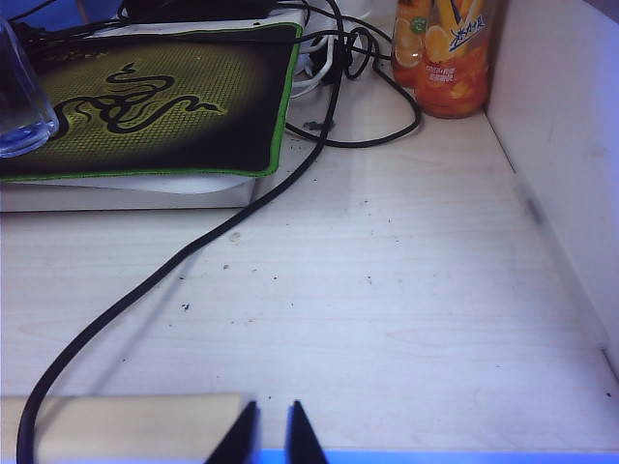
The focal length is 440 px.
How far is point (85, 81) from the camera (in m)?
0.37
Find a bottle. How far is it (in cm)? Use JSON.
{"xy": [452, 72], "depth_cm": 38.4}
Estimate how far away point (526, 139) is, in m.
0.33
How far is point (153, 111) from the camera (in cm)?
32.0
